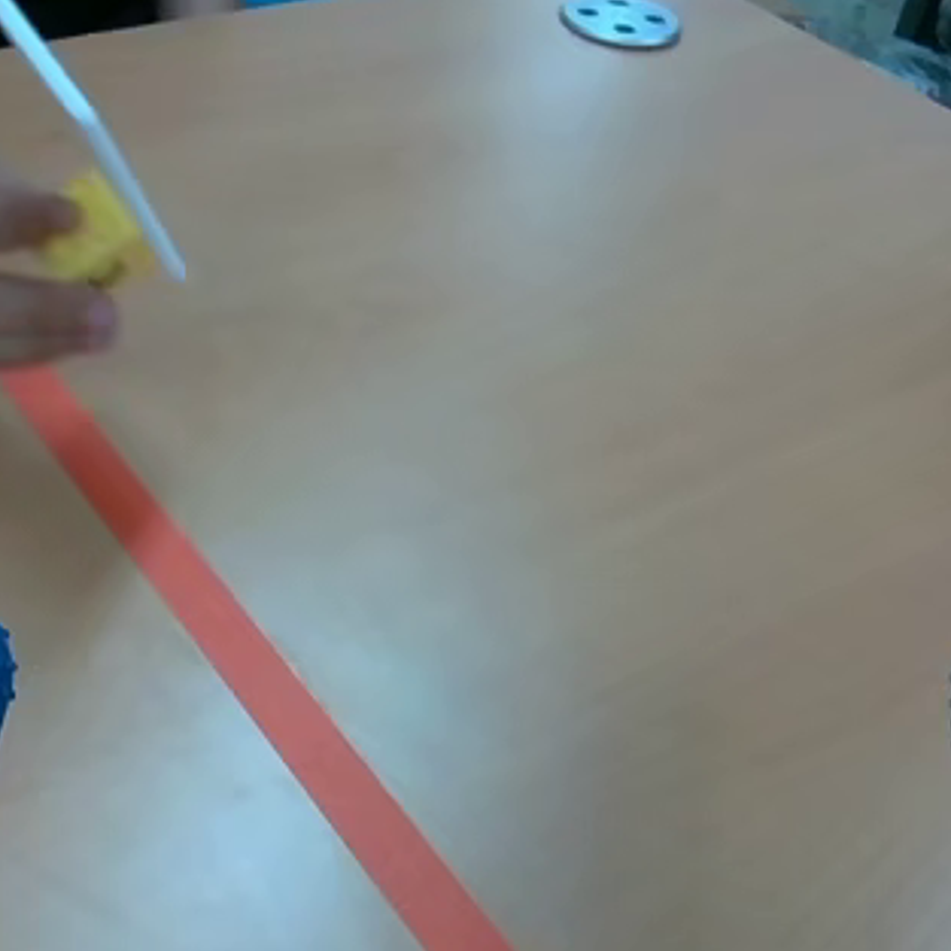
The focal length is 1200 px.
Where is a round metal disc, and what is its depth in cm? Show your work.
Pixel: (612, 19)
Edges: (566, 21), (679, 21)
Apparent size = 679 - 566 = 113 px
Physical size ~ 6.6 cm
Distance = focal length * physical size / apparent size = 1200 * 6.6 / 113 = 70.1 cm
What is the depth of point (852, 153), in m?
0.601
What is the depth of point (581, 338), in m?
0.477
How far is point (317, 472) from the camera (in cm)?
41.1
